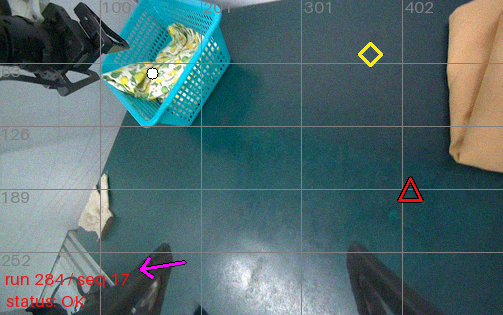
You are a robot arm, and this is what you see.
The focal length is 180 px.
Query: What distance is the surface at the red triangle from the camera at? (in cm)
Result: 24.1
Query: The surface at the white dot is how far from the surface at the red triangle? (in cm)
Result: 56.9
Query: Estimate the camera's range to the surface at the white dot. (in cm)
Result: 44.6
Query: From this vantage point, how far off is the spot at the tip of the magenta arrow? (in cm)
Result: 7.2
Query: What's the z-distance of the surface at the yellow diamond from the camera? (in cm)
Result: 30.7
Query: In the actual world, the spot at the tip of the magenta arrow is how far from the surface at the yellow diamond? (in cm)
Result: 39.6
